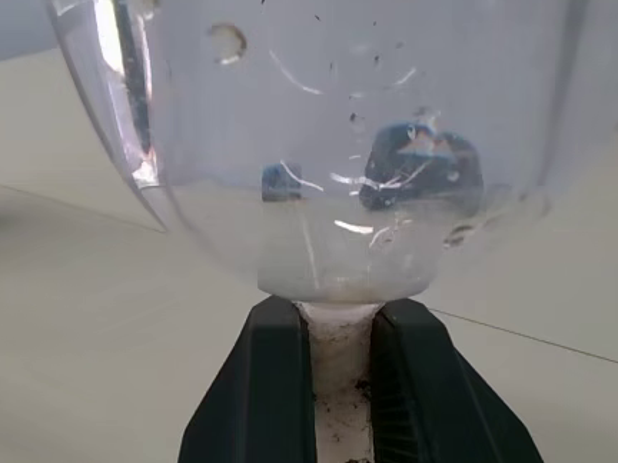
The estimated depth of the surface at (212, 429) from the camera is 6.4 centimetres.
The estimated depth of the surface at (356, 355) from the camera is 8.6 centimetres.
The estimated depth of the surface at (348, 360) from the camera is 8.5 centimetres.
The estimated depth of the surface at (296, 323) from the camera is 7.9 centimetres.
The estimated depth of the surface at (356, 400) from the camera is 8.7 centimetres.
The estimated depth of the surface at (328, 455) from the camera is 8.6 centimetres.
